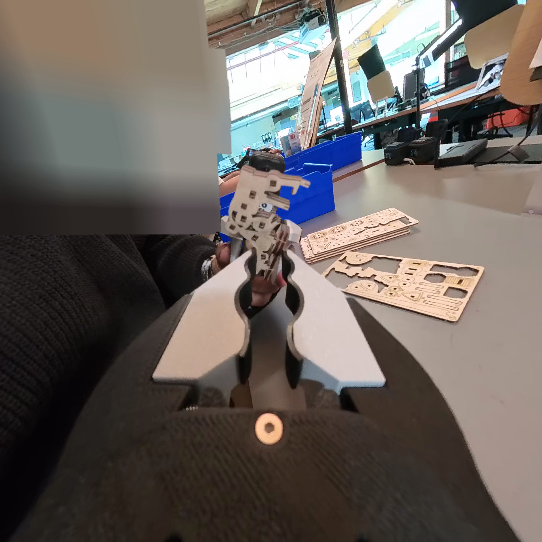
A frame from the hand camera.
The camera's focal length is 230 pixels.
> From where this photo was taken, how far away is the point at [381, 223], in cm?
38.8
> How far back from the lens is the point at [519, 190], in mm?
351
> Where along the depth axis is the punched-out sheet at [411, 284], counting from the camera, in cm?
25.8
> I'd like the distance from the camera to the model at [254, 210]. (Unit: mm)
141
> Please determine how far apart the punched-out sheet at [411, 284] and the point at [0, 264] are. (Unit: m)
0.351
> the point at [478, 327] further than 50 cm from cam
Nope
